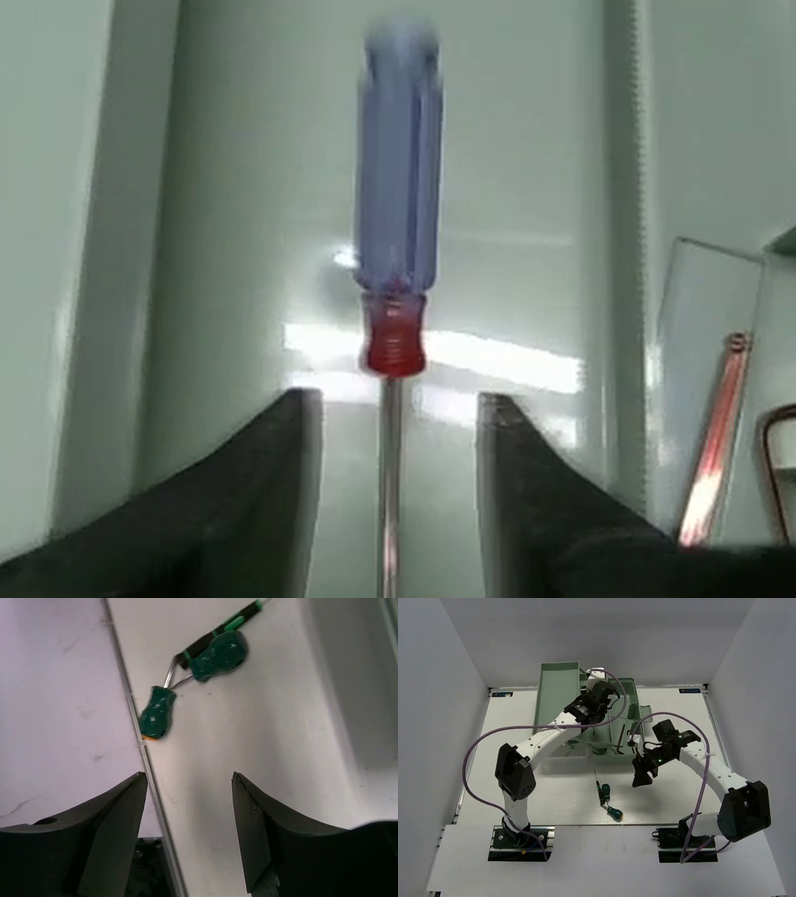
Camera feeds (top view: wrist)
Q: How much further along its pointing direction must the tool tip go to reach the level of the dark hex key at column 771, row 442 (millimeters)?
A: 111 millimeters
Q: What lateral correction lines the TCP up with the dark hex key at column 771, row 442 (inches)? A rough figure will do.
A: right by 6 inches
